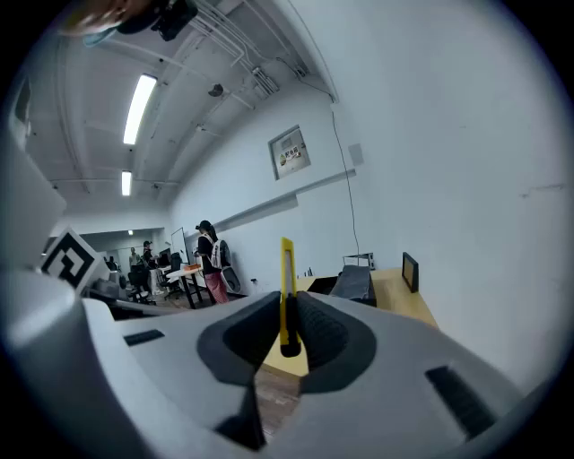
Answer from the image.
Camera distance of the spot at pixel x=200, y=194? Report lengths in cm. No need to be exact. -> Approximately 250 cm.
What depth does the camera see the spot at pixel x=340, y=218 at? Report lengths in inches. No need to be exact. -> Close to 49 in.
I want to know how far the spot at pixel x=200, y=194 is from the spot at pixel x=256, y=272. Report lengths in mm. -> That's roughly 1985 mm.
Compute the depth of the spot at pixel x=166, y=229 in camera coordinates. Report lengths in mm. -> Close to 3884 mm.
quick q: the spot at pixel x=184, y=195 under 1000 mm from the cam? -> nope
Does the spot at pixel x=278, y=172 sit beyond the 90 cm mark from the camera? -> yep
